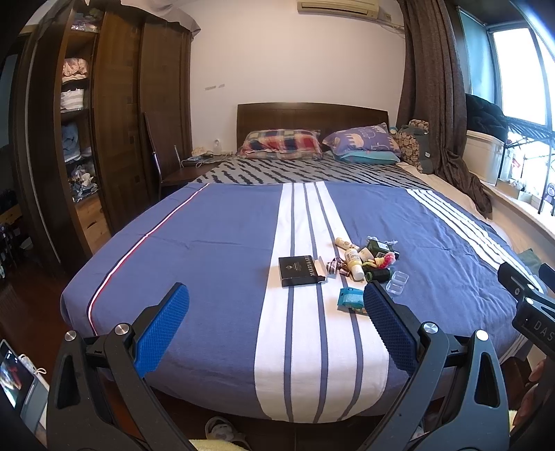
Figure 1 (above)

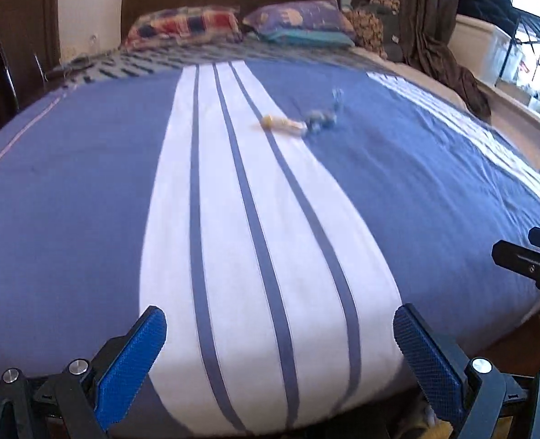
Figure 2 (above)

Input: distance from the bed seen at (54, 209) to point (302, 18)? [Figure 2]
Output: 63.6 in
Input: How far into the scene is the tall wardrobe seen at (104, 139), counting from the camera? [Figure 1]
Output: 37.7 in
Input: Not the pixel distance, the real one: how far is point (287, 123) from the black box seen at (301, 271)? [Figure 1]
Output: 69.8 in
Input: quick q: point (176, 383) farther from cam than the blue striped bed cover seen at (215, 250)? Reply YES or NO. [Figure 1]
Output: NO
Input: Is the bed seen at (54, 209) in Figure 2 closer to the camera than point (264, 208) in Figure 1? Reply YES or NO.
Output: YES
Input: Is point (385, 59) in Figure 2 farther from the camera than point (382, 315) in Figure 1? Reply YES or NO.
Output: YES
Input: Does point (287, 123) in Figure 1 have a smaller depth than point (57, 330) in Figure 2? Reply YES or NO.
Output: NO
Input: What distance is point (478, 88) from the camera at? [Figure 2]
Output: 36.2 in
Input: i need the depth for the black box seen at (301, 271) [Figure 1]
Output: 16.2 in
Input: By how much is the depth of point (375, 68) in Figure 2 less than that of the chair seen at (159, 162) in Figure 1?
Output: 15.3 in
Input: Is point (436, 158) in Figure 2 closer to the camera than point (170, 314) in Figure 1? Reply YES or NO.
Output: NO
